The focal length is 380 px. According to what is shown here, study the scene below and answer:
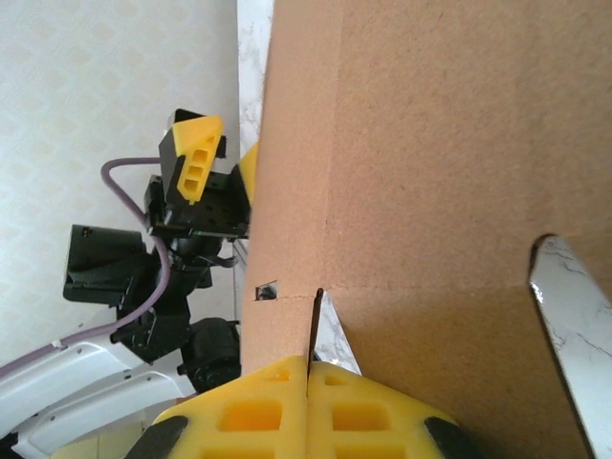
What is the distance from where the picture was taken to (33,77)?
0.537m

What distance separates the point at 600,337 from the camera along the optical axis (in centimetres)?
16.5

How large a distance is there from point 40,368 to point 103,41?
1.508ft

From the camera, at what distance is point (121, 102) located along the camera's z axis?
1.956 feet

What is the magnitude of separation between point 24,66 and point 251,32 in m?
0.326

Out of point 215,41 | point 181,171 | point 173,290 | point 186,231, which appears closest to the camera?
point 181,171

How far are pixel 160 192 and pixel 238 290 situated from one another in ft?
1.770

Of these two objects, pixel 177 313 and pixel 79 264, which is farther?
pixel 177 313

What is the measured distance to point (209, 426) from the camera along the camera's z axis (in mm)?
61

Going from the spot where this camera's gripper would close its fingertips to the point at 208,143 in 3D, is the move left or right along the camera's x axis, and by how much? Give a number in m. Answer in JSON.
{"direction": "left", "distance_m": 0.070}

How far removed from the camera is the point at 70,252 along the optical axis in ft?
1.024

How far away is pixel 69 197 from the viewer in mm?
616

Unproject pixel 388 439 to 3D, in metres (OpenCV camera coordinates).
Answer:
(0.013, 0.032, 0.059)

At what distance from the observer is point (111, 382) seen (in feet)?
1.426

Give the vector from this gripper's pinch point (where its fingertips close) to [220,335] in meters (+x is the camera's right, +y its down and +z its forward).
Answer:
(-0.111, 0.097, 0.393)

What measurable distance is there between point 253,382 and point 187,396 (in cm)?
45.0

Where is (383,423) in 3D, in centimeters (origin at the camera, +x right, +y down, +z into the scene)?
(1.4, 3.5, 6.8)

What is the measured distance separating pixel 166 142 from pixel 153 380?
11.79 inches

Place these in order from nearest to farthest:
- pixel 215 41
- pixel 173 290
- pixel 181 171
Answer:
pixel 181 171 < pixel 173 290 < pixel 215 41

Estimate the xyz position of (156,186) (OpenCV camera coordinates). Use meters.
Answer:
(-0.121, -0.037, 0.304)

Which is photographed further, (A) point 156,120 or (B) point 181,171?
(A) point 156,120

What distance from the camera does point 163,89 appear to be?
613 mm

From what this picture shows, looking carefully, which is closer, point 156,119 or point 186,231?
point 186,231

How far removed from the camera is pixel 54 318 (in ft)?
2.215

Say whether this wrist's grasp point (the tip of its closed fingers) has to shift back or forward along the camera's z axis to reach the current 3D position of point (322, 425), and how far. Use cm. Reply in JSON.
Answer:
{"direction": "back", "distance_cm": 3.1}

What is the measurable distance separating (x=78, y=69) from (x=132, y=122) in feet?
0.333

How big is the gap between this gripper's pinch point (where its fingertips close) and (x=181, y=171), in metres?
0.211
